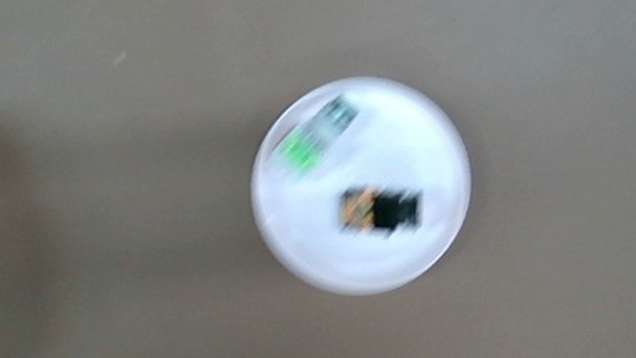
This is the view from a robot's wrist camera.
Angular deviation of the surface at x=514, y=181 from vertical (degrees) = 90 deg
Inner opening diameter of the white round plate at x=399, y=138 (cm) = 17.5cm
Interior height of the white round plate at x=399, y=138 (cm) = 1.4cm
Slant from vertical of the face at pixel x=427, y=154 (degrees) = 85 deg
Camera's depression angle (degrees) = 78 deg
